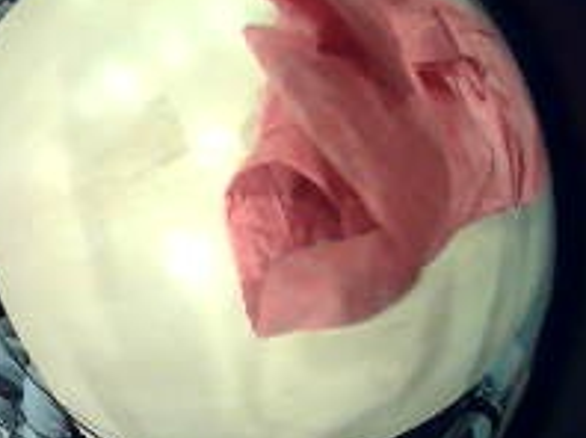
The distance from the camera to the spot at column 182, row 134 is 144 millimeters.
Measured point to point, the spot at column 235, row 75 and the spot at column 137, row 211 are 130 millimeters apart.
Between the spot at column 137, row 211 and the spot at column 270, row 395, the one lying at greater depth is the spot at column 270, row 395.
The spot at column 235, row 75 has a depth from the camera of 146 millimeters.
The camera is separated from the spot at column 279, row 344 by 183 millimeters.
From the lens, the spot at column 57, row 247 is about 128 millimeters away.
